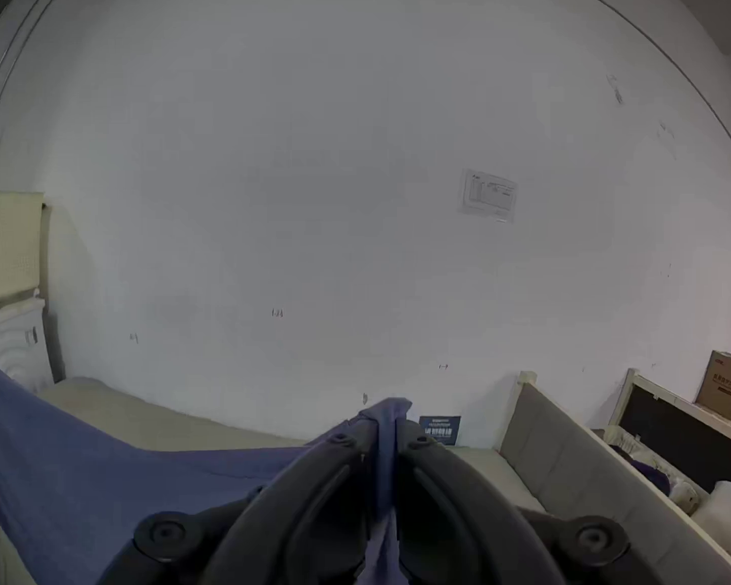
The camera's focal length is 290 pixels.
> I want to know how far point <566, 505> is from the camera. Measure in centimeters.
51.2 cm
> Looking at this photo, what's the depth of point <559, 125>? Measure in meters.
0.865 m
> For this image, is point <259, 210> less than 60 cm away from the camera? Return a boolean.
false
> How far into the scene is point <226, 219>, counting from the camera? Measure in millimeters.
871 mm
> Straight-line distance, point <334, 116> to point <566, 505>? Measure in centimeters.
138.6 cm
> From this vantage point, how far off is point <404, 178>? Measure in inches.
34.9 in
